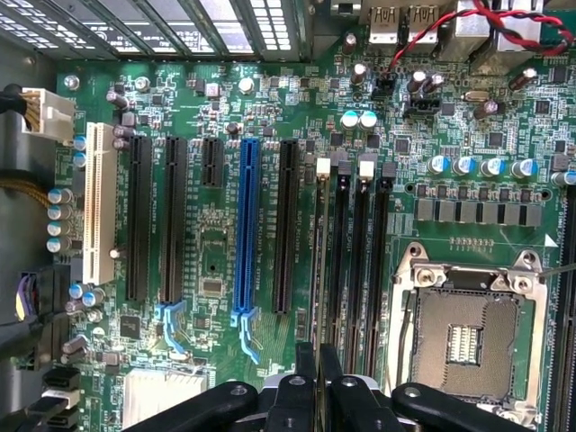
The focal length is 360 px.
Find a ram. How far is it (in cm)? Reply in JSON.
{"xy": [316, 270], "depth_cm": 18.9}
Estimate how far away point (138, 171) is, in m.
0.188
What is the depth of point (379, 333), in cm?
18.7
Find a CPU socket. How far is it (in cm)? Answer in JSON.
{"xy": [463, 334], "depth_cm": 18.3}
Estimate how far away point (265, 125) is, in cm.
19.0
